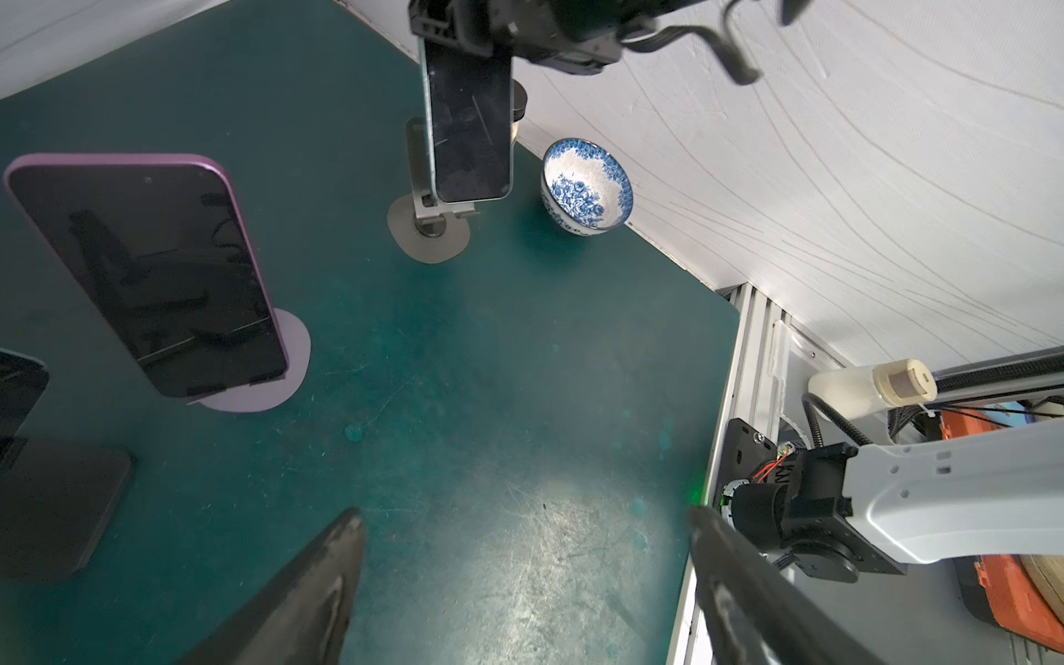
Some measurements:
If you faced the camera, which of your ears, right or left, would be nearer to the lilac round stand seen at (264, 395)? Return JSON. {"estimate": "right"}
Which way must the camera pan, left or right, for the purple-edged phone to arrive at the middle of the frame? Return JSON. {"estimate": "left"}
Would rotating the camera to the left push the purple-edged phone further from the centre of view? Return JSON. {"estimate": "no"}
